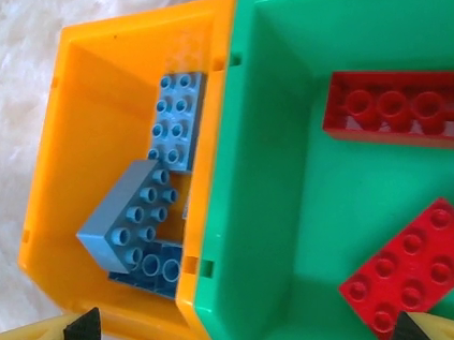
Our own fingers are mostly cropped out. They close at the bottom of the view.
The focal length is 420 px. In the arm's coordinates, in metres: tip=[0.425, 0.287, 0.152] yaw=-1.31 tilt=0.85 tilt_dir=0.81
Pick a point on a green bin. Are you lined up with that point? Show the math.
Green bin: pixel (269, 128)
Where the gripper would land if lowered vertically: (371, 306)
Offset right in the image: about -0.033 m
Offset up in the image: about 0.080 m
Image right, in the arm's axes = (cos(yaw), sin(yaw)) = (cos(-1.31), sin(-1.31)) = (0.258, -0.966)
Image up, in the arm's axes = (-sin(yaw), cos(yaw)) = (0.966, 0.258)
Move = offset right * image right + offset up * image up = -0.033 * (0.258, -0.966) + 0.080 * (0.966, 0.258) = (0.069, 0.053) m
New position = tip + move = (0.425, 0.287) + (0.069, 0.053) = (0.494, 0.340) m
Length of the move = sqrt(0.069^2 + 0.053^2) = 0.087 m
Lined up (within 0.02 m)? 0.087 >= 0.02, so no
